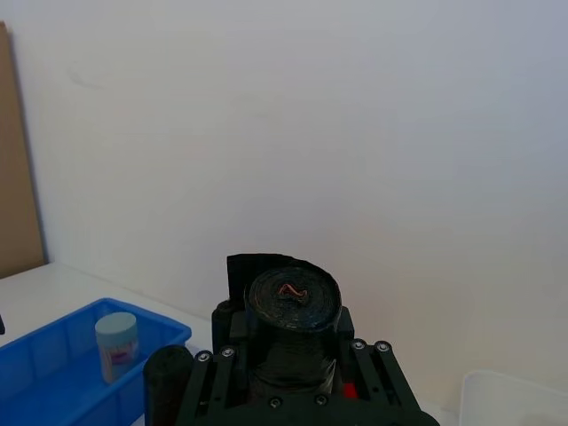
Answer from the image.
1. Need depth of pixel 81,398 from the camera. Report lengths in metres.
0.434 m
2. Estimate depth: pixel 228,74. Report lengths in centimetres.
48.2 cm
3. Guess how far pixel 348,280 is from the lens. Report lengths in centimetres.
46.5 cm
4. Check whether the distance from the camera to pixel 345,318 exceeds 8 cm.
yes
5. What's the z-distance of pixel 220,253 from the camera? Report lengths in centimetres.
56.0 cm
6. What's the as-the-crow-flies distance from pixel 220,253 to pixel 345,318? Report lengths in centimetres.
43.2 cm
